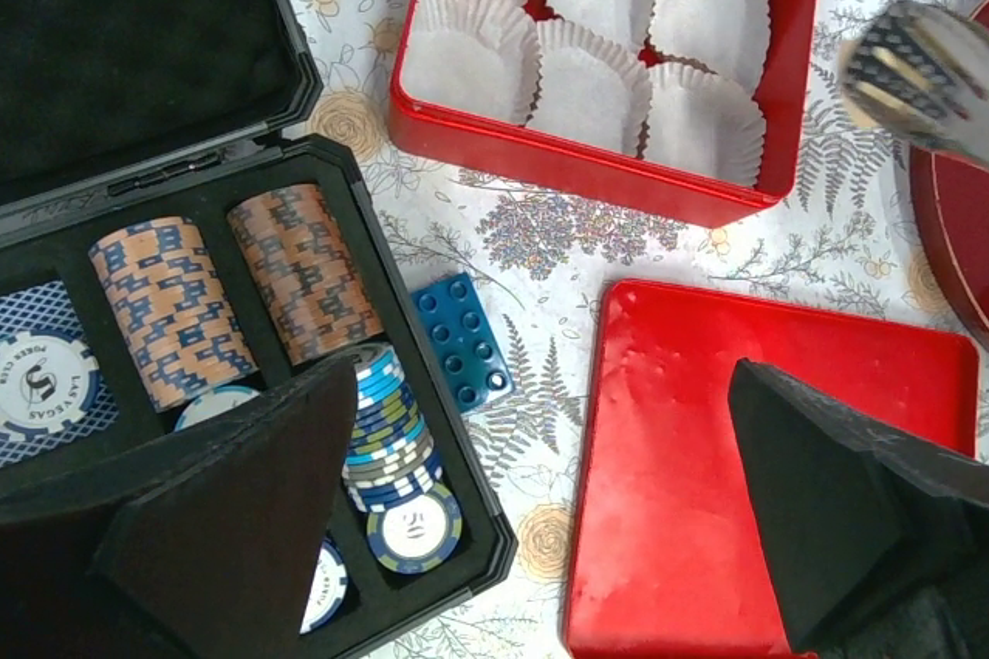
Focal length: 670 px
(1) With a forward move of 61 mm, do the fingertips end up beyond where they'd be level with the blue brick located at (461, 342)?
Solution: Nope.
(2) As pictured, are the gripper fingers to the right or the left of the blue brick located at (461, 342)?
Solution: Right.
